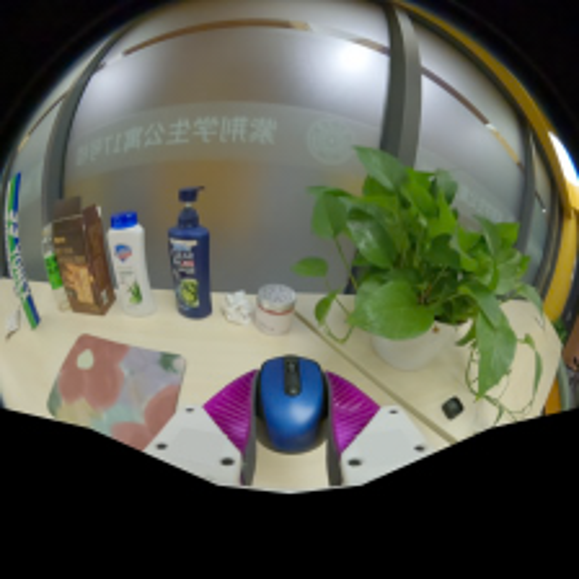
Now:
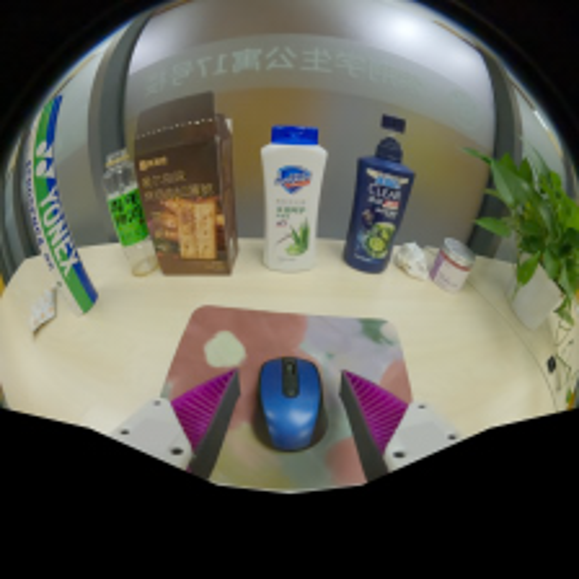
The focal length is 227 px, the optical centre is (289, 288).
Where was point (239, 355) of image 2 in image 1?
[90, 363]
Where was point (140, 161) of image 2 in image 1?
[55, 238]
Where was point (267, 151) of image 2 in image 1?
[109, 234]
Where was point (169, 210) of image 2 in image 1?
[69, 270]
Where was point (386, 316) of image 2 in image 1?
[184, 353]
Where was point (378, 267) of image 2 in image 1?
[199, 314]
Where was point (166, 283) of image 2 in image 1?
[73, 317]
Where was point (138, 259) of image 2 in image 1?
[61, 299]
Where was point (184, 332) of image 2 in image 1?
[72, 347]
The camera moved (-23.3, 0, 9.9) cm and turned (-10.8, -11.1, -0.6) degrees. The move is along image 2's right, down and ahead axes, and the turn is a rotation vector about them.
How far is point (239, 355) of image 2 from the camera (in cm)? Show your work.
Same point in image 1: (90, 363)
Lens distortion: too large to triangulate
Depth ≈ 22.9 cm
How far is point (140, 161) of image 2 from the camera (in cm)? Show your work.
Same point in image 1: (55, 238)
Lens distortion: too large to triangulate
Depth ≈ 20.0 cm
